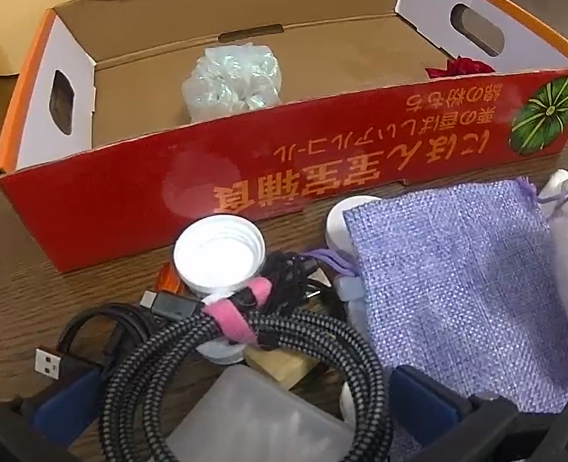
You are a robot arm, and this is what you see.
Q1. When you look at this photo, can you tell me which of the two, the purple pouch @ (x=475, y=290) or the pale crinkly ball @ (x=232, y=81), is positioned farther away from the camera that took it?
A1. pale crinkly ball

Q2. Quick one: the translucent plastic case @ (x=268, y=442) or the red cardboard box @ (x=311, y=175), which is farther out from the camera?
A2. red cardboard box

Q3. How far is the spot at pixel (x=126, y=217) from me, looking through this camera in millimeters? Just the number.
A3. 197

Q4. Looking at this photo, is the spot at pixel (x=356, y=367) farther from the camera than the white cap @ (x=220, y=254)? Write 1 for yes and 0 for no.
A4. 0

Q5. What distance separates the spot at pixel (x=566, y=174) from the camera in millimeters? Just the number.
A5. 240

Q6. What's the distance to the spot at pixel (x=17, y=222) from the camera position in millimeters? Just the number.
A6. 241

Q7. Tell me the distance from the viewpoint to the spot at pixel (x=211, y=416). Use millimeters. Just the number.
A7. 127

Q8. Please determine how far apart the red cardboard box @ (x=311, y=175) and the translucent plastic case @ (x=268, y=442) are. Use millimeters. Just the number.
A8. 129

